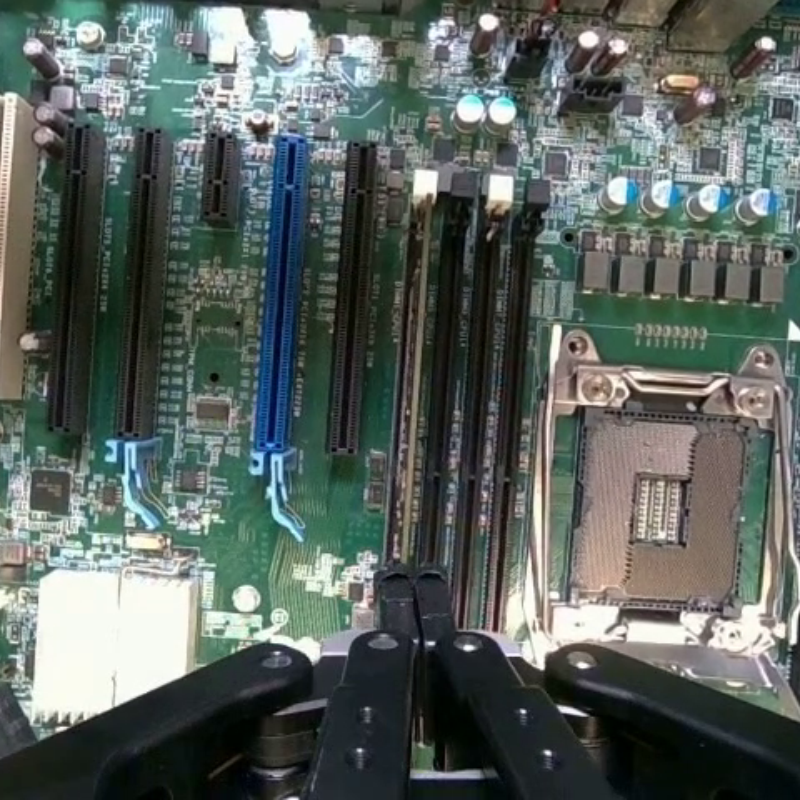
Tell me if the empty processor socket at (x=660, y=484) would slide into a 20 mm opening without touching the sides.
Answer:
no
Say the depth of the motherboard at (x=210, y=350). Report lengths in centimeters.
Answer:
About 19.7 cm from the camera.
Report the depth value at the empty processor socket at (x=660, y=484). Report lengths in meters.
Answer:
Maybe 0.195 m.
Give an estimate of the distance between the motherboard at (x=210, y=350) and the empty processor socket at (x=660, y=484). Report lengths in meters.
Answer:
I'd say 0.141 m.
